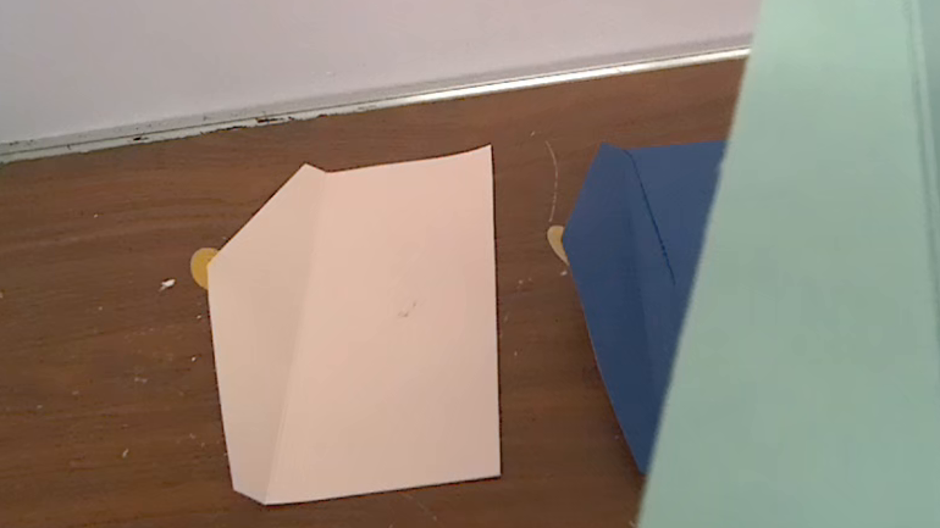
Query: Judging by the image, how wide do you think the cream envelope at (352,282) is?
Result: about 14.7 cm
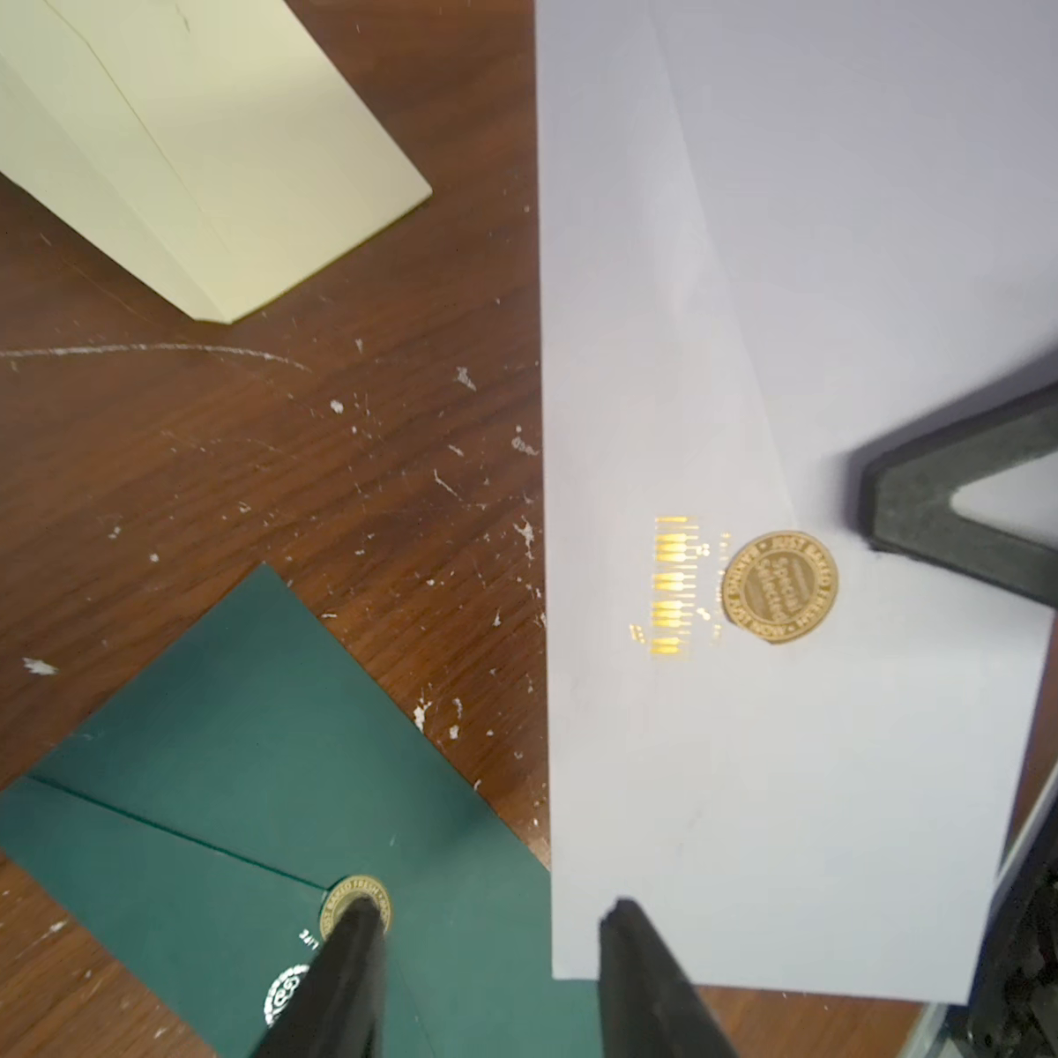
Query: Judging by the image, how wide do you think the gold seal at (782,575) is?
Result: about 2.4 cm
